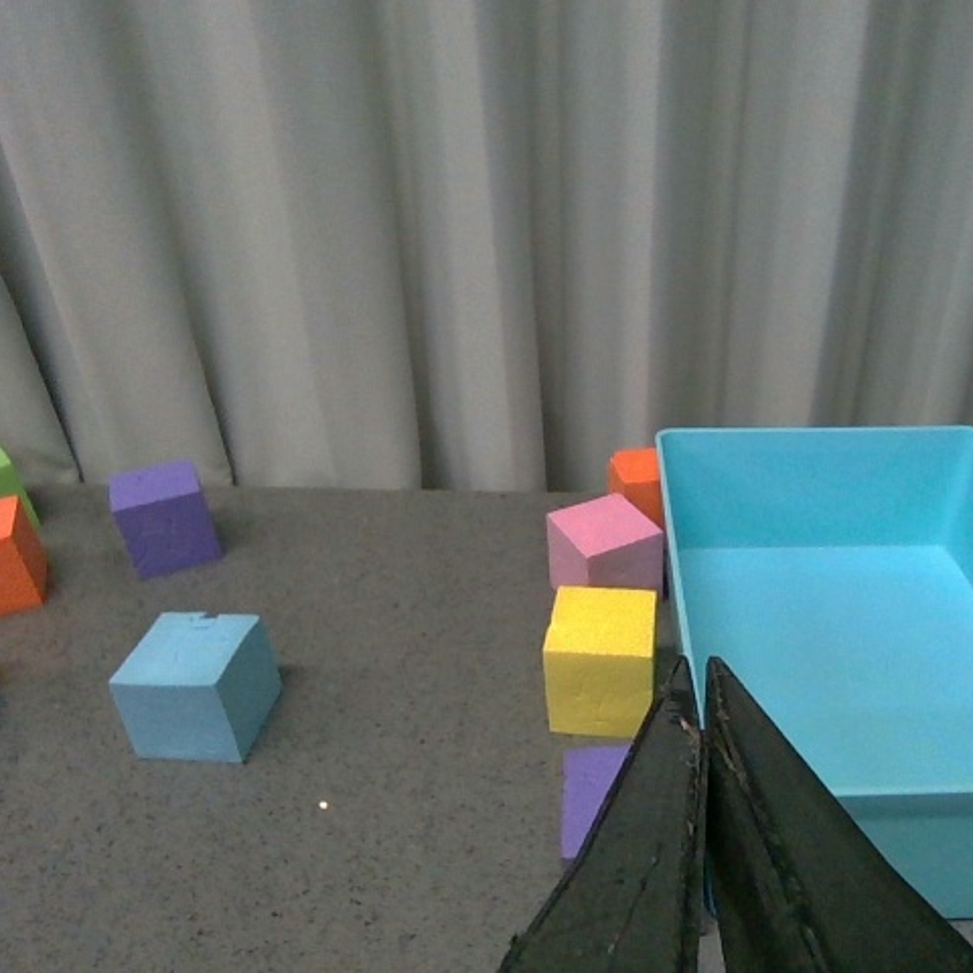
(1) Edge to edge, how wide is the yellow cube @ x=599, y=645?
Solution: 6.0 cm.
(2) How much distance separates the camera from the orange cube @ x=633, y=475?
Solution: 60.6 cm.
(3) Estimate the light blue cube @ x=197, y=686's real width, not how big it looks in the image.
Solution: 9.2 cm.
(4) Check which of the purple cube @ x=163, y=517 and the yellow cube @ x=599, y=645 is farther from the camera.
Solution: The purple cube.
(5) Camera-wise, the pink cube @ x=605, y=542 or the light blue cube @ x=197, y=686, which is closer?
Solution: The light blue cube.
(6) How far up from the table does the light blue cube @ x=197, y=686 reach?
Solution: 6.2 cm.
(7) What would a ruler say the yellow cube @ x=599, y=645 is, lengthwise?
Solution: 8.4 cm.
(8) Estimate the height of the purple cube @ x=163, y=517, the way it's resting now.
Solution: 6.3 cm.
